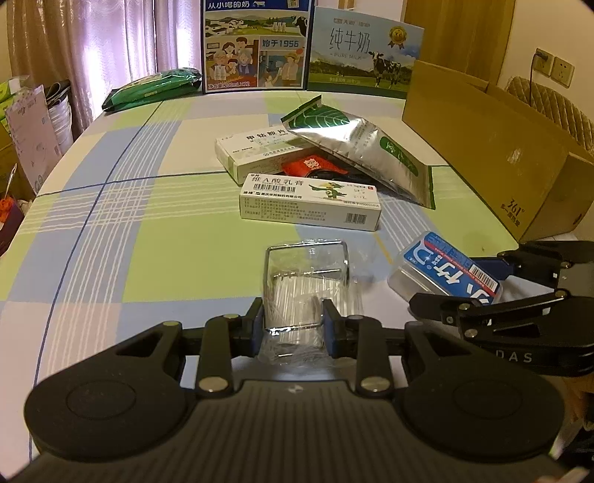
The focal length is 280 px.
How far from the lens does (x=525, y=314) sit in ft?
0.335

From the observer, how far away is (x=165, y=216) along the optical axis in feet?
0.791

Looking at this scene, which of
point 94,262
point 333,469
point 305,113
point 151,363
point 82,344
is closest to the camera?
point 333,469

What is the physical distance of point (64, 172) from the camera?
0.284 m

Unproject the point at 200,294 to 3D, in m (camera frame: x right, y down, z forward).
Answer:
(-0.070, 0.039, 0.188)

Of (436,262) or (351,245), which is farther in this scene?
(351,245)

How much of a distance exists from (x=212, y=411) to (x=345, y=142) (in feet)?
0.910

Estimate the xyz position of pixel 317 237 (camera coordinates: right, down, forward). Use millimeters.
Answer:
(16, -1, 238)

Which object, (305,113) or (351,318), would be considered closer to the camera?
(351,318)

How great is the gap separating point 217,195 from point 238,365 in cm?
17.2

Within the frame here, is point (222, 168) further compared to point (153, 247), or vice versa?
point (222, 168)

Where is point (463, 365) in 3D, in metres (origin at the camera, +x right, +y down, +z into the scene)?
(0.045, 0.034, 0.060)

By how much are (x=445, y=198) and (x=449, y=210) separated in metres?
0.023

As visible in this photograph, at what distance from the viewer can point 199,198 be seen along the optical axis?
26.2 centimetres

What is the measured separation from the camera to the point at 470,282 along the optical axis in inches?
6.62

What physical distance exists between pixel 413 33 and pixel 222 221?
597mm

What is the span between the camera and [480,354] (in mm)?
64

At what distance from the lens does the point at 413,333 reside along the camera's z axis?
0.287 feet

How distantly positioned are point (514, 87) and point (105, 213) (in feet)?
3.653

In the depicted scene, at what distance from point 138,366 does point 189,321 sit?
0.388ft

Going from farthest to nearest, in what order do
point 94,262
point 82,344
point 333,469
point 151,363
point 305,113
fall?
point 305,113 > point 94,262 > point 82,344 > point 151,363 > point 333,469

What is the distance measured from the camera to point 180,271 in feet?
0.658

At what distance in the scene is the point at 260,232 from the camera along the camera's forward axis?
238 mm
